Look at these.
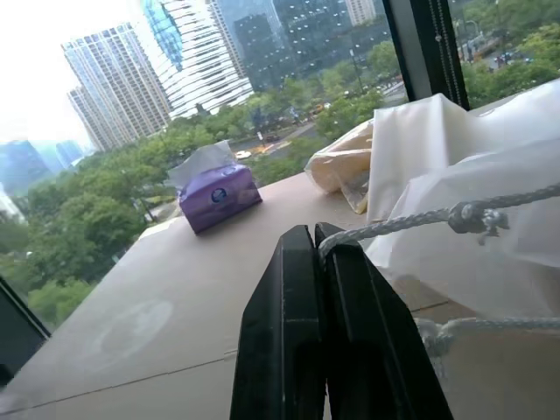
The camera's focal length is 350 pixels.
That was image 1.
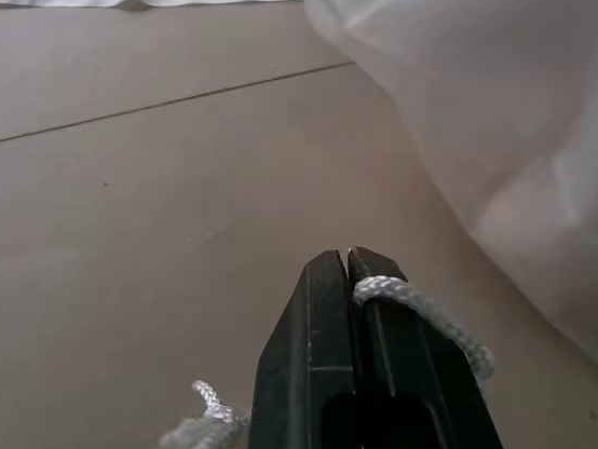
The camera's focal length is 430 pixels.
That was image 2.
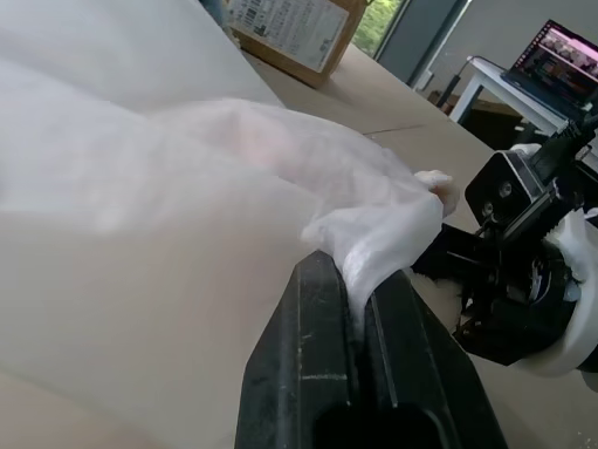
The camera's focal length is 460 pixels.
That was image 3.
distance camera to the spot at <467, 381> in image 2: 6.0 cm
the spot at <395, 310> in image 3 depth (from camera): 6.9 cm
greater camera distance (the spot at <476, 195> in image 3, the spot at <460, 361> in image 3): The spot at <476, 195> in image 3
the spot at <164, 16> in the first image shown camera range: 96.5 cm
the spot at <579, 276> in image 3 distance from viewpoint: 18.8 cm
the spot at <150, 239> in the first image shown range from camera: 75.6 cm
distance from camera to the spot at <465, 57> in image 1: 95.6 cm
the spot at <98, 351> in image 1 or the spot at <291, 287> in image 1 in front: The spot at <291, 287> in image 1
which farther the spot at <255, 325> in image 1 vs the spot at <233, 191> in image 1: The spot at <233, 191> in image 1
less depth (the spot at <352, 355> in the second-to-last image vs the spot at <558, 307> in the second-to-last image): The spot at <352, 355> in the second-to-last image
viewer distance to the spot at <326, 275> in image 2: 7.8 cm
